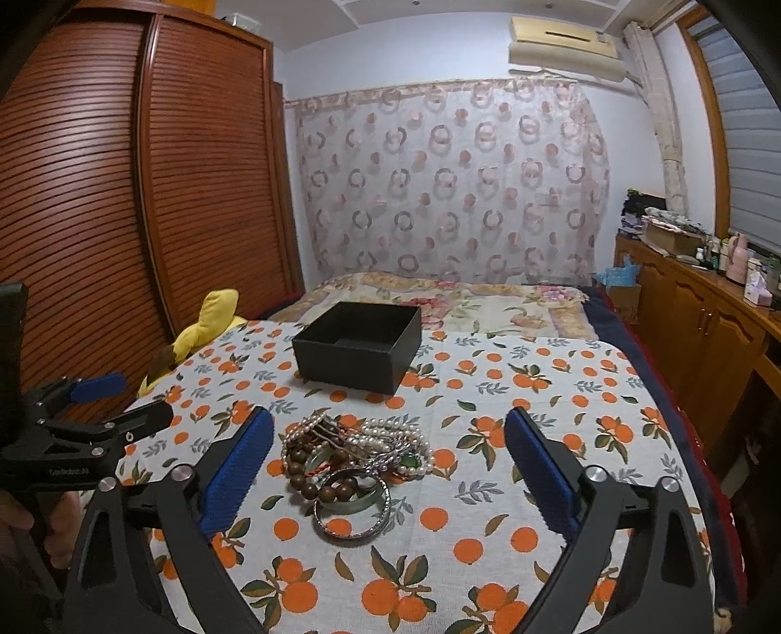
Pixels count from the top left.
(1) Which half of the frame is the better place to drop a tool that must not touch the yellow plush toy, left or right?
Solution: right
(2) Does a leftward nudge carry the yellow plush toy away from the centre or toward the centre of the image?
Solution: away from the centre
